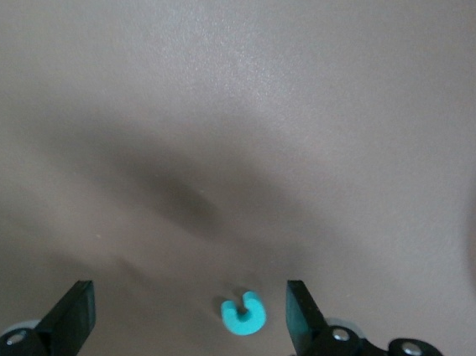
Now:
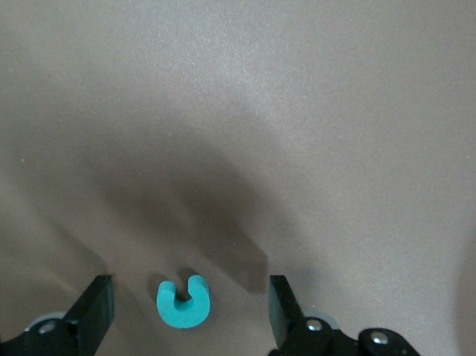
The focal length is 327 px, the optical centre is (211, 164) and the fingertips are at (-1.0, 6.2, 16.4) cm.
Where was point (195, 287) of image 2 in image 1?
[249, 301]
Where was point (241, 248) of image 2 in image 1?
[279, 262]
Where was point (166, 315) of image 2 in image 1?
[232, 326]
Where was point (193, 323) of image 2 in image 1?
[255, 329]
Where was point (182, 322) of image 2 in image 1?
[246, 330]
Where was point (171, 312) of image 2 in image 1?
[235, 323]
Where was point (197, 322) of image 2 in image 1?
[258, 327]
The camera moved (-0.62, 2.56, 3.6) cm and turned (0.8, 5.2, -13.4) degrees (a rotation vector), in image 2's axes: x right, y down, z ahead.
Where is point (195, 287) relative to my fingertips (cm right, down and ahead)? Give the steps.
Same point in image 1: (249, 301)
Lens distortion: small
With the camera's turn undone = (249, 301) rotated by (-0.8, -5.2, 13.4) degrees = (186, 308)
Shift in y = 308 - 287 = 21 px
Pixels from centre = 308 - 164 = 144 px
Depth = (focal length * move down - pixels from centre * move ahead) / shift = (327 * 2.56 - 144 * 3.6) / 21 = (837.12 - 518.4) / 21 = 318.72 / 21 = 15.2 cm
Right of the camera = (x - centre x) * depth / focal length = (195 - 211) * 15.2 / 327 = -0.7 cm
Down from the camera = (y - centre y) * depth / focal length = (287 - 164) * 15.2 / 327 = 5.7 cm
From the fingertips = (right, down, depth) - fingertips = (-0.7, 5.7, 15.2) - (-1.0, 6.2, 16.4) = (0.3, -0.5, -1.2) cm
Is that point where the fingertips would close? yes
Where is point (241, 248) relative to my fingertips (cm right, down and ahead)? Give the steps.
Same point in image 1: (279, 262)
Lens distortion: small
With the camera's turn undone = (279, 262) rotated by (-0.8, -5.2, 13.4) degrees = (224, 275)
Shift in y = 275 - 248 = 27 px
Pixels from centre = 275 - 164 = 111 px
Depth = (focal length * move down - pixels from centre * move ahead) / shift = (327 * 2.56 - 111 * 3.6) / 27 = (837.12 - 399.6) / 27 = 437.52 / 27 = 16.2 cm
Right of the camera = (x - centre x) * depth / focal length = (241 - 211) * 16.2 / 327 = 1.5 cm
Down from the camera = (y - centre y) * depth / focal length = (248 - 164) * 16.2 / 327 = 4.2 cm
From the fingertips = (right, down, depth) - fingertips = (1.5, 4.2, 16.2) - (-1.0, 6.2, 16.4) = (2.5, -2.0, -0.2) cm
Is that point where the fingertips would close? no
